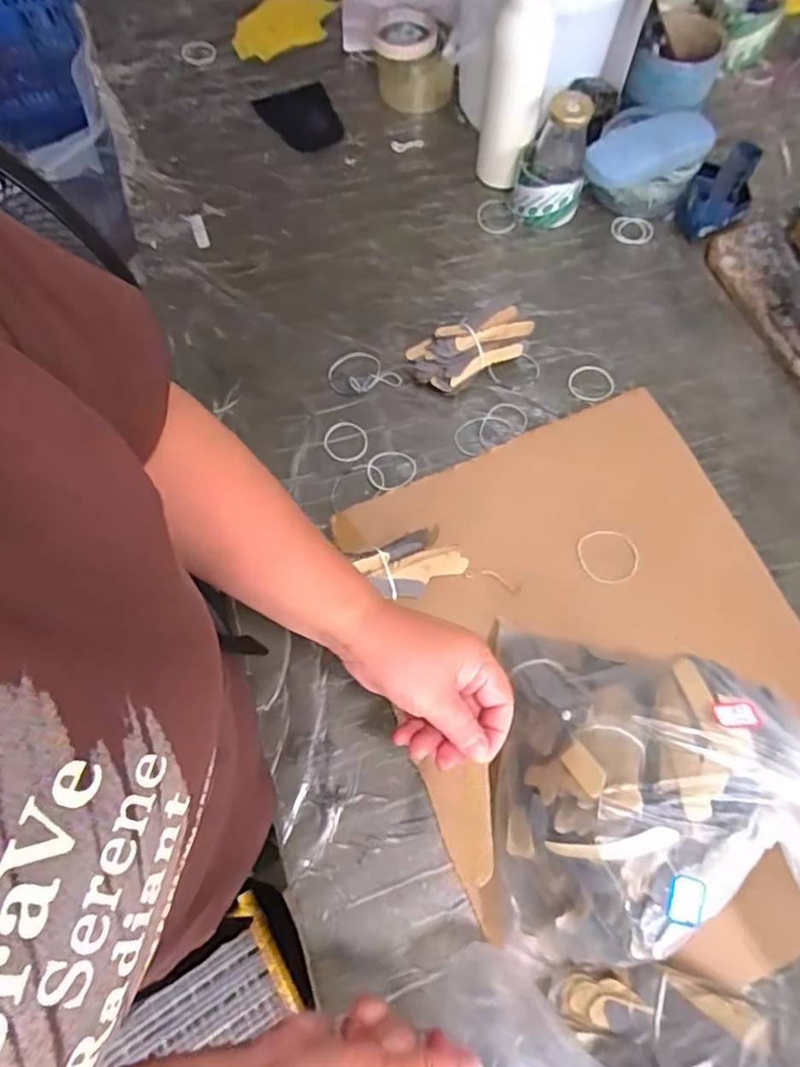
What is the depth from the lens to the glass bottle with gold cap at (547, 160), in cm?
73.8
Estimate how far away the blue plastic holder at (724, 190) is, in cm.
74.6
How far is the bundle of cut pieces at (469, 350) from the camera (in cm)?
67.2
